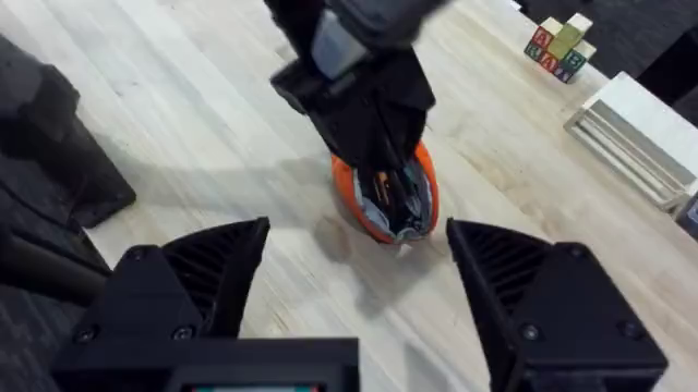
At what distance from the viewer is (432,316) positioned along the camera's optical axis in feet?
1.59

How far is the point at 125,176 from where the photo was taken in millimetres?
527

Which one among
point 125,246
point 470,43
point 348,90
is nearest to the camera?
point 348,90

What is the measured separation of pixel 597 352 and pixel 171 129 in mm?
574

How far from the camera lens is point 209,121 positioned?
57.3 cm

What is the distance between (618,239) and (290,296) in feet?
1.48

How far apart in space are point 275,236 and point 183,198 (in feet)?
0.43

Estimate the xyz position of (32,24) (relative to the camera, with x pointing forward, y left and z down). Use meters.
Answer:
(0.616, 0.498, -0.258)

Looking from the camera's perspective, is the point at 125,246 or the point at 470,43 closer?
the point at 125,246

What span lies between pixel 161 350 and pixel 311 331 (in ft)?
1.26

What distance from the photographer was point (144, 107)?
573 millimetres

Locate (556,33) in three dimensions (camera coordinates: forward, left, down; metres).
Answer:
(0.621, -0.316, -0.246)

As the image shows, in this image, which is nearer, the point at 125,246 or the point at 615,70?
the point at 125,246

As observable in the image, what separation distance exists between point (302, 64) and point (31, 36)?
0.58 metres

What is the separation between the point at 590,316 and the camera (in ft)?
0.37

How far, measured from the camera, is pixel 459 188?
1.838ft

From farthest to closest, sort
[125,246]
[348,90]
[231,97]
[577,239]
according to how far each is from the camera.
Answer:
[231,97] > [577,239] > [125,246] > [348,90]

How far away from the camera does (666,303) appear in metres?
0.52

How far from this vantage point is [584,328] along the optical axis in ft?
0.36

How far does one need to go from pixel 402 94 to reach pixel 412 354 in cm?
31.7

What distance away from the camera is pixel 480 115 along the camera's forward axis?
24.27 inches

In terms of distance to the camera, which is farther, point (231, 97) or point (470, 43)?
point (470, 43)

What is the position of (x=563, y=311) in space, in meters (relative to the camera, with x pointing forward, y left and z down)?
(0.115, -0.060, 0.035)
